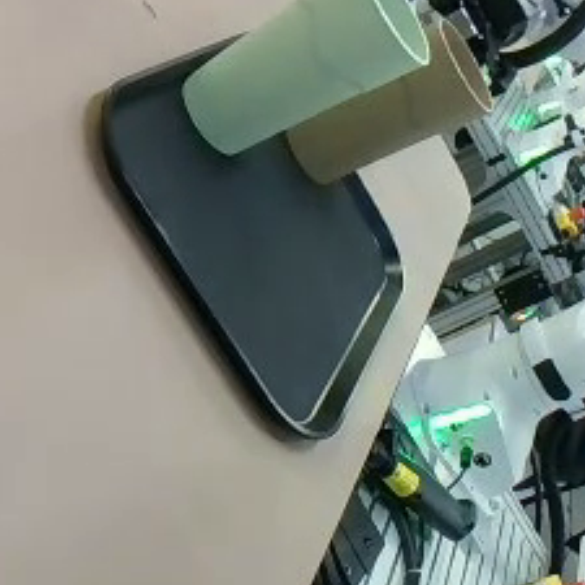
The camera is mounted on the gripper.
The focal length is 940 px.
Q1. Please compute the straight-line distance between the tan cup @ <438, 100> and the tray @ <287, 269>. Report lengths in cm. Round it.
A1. ~18 centimetres

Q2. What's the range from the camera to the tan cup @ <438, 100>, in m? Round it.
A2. ~0.70 metres

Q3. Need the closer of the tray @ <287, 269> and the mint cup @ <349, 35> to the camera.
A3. the mint cup

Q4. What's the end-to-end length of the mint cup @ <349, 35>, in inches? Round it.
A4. ~7 inches

